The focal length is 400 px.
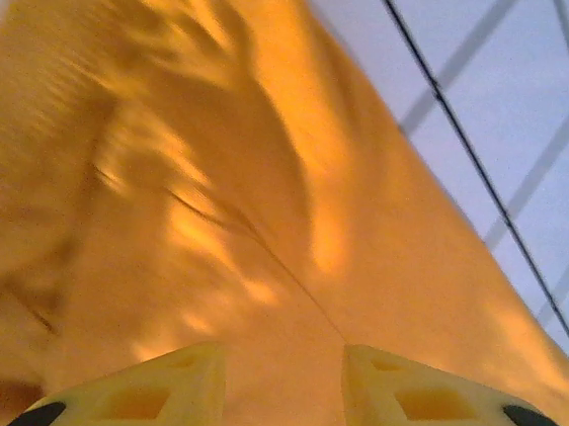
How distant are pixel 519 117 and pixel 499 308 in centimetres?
11.7

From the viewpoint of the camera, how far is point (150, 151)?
127mm

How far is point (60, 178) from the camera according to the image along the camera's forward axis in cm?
11.8

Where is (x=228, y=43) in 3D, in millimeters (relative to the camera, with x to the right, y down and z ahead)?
(-19, -56, 133)

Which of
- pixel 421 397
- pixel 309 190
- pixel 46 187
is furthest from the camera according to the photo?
pixel 309 190

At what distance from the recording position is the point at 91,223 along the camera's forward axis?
0.123m

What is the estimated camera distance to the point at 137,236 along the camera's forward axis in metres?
0.129

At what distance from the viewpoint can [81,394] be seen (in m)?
0.066

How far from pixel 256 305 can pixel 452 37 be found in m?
0.153

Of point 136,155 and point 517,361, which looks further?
point 517,361

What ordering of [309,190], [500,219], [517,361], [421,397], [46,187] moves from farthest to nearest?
[517,361] > [500,219] > [309,190] > [46,187] > [421,397]

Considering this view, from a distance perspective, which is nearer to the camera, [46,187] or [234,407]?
[46,187]

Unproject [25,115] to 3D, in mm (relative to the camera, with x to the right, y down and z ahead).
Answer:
(-73, -28, 112)

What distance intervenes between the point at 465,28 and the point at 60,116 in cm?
18.2

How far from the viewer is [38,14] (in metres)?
0.110

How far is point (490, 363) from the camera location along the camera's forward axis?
26.2 cm

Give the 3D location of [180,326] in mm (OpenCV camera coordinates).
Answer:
(-38, 41, 143)

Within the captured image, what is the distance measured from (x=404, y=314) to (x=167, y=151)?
0.148 meters

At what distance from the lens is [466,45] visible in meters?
0.196

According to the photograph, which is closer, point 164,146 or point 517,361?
point 164,146

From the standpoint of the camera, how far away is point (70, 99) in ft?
0.381

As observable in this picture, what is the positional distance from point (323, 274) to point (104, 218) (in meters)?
0.092
